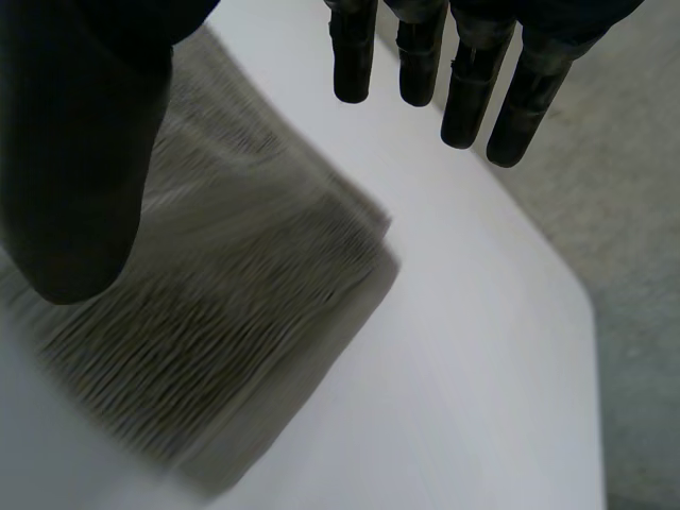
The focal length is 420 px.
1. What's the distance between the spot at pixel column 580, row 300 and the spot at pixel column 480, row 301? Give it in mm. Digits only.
276
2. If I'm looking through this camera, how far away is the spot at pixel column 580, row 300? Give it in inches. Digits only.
21.6
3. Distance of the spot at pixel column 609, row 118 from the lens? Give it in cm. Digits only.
50.3
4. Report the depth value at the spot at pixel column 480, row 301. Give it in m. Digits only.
0.358
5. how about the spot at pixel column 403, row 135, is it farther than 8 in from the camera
yes
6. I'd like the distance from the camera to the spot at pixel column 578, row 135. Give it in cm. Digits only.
52.5
